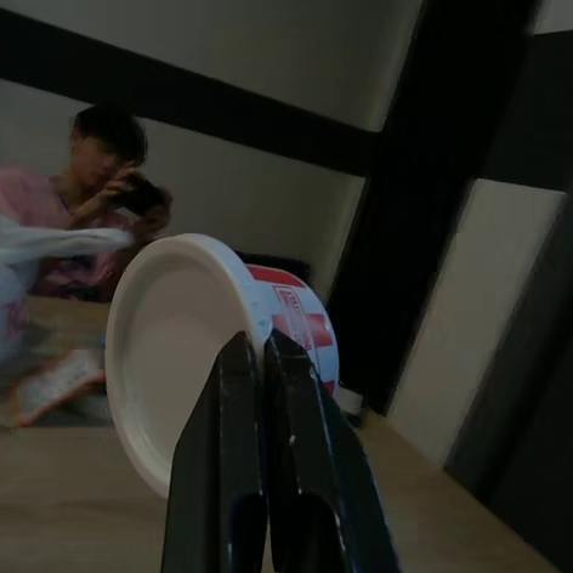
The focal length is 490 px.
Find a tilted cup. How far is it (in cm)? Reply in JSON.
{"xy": [157, 352], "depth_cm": 14.7}
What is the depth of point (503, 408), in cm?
81.3
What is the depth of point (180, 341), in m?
0.14
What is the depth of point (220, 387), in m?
0.09
